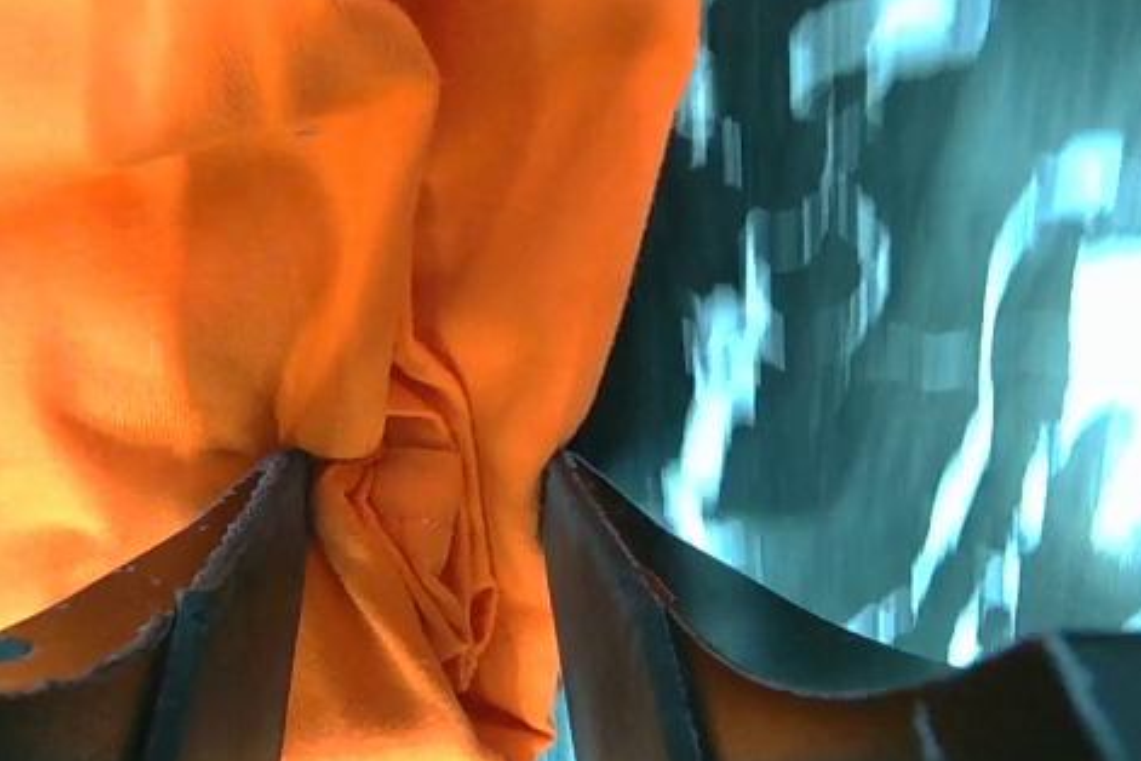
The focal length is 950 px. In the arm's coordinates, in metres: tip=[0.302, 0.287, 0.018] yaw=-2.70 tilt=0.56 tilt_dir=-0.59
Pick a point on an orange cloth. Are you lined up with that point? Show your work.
Orange cloth: pixel (144, 122)
Spot straight below the gripper: (419, 475)
Error right in the picture ≈ -0.029 m
Error up in the picture ≈ 0.057 m
Picture right, in the arm's axes = (cos(yaw), sin(yaw)) = (cos(-2.70), sin(-2.70)) = (-0.904, -0.427)
Picture up, in the arm's axes = (-sin(yaw), cos(yaw)) = (0.427, -0.904)
Move = error right × picture right + error up × picture up = -0.029 × (-0.904, -0.427) + 0.057 × (0.427, -0.904) = (0.051, -0.039) m
Goal = tip + move = (0.302, 0.287) + (0.051, -0.039) = (0.353, 0.248) m
Distance to move = √(0.051² + (-0.039)²) = 0.064 m
Lined up (within 0.02 m)? 0.064 ≥ 0.02, so no
